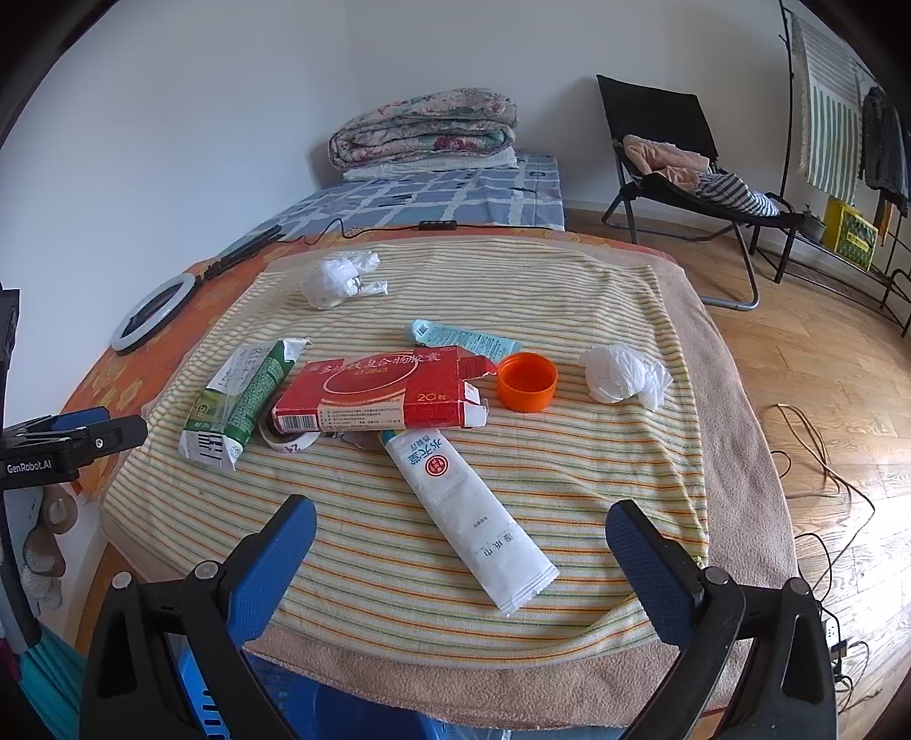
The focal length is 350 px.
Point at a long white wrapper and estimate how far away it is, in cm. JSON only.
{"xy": [501, 556], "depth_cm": 17.8}
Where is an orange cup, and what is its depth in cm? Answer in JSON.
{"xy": [526, 376], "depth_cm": 27.7}
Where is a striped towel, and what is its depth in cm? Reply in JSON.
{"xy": [381, 584], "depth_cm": 18.2}
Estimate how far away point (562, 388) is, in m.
0.28
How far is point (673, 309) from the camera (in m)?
0.35
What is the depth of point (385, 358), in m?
0.27
